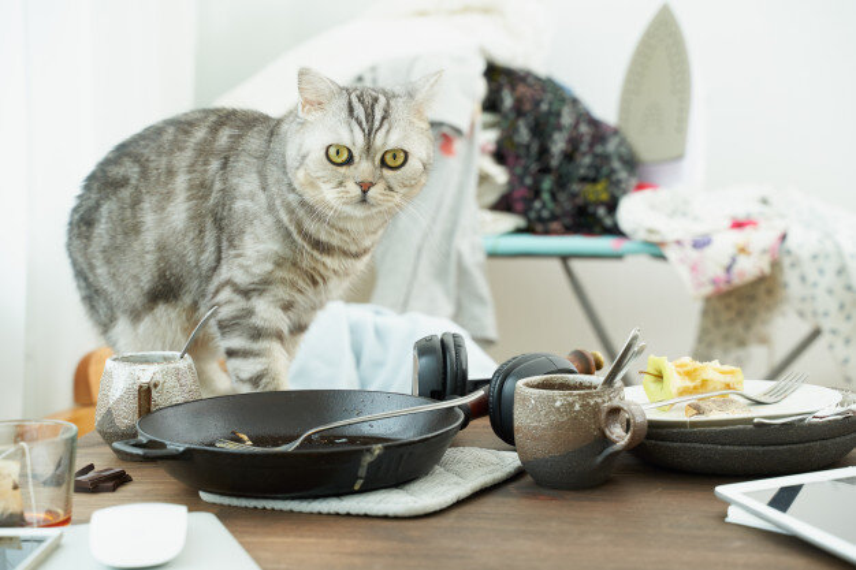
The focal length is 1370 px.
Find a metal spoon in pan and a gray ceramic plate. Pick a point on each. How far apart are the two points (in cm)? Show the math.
Metal spoon in pan: pixel (349, 423), depth ≈ 101.8 cm
Gray ceramic plate: pixel (748, 457), depth ≈ 108.4 cm
Gap in the image plane ≈ 31.5 cm
Depth gap = 108.4 − 101.8 = 6.6 cm
Distance = √(gap in the image plane² + depth gap²) = √(31.5² + 6.6²) = 32.2 cm
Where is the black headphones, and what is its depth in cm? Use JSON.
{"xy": [457, 382], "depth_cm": 119.5}
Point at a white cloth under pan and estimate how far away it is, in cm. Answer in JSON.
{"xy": [402, 496], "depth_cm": 101.6}
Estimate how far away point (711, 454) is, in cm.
108.6
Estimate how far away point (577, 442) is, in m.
1.038
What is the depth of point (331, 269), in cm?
158.4
